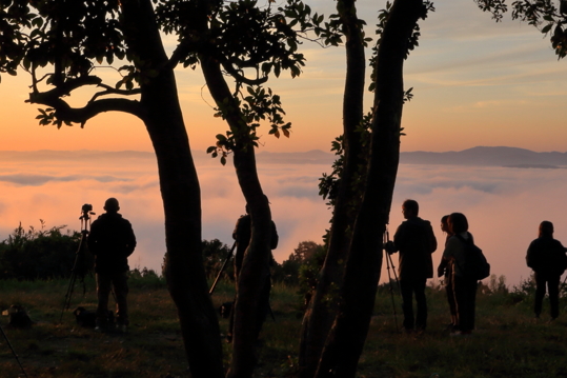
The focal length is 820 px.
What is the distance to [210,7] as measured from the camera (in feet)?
26.6

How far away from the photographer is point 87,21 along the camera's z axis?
6.51m

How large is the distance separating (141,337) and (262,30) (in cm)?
843

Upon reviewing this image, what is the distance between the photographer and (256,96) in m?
8.39

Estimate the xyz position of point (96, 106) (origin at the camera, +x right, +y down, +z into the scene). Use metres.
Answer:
(-1.71, -0.75, 7.38)

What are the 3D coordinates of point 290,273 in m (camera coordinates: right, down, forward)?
(0.23, 2.65, 26.28)

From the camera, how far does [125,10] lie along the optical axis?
7.10 meters

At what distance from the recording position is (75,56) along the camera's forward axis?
643 centimetres

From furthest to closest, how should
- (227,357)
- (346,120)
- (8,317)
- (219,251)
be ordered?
(219,251) → (8,317) → (227,357) → (346,120)

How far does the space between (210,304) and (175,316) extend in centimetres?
915

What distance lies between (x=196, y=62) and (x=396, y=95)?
2017mm

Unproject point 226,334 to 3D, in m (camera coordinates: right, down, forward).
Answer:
(-1.01, 2.55, 14.64)

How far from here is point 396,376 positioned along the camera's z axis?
11795mm

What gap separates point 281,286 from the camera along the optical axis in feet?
75.2

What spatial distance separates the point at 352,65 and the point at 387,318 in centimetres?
874

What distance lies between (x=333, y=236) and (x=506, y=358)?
5282 millimetres

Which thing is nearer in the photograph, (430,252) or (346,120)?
(346,120)

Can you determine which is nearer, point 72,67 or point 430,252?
point 72,67

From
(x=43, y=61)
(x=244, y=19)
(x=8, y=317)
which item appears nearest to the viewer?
(x=43, y=61)

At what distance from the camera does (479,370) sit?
12.2 m

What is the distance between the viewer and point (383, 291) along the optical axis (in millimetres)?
22262

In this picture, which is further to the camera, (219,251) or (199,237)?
(219,251)

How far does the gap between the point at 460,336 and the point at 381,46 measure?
8007 mm
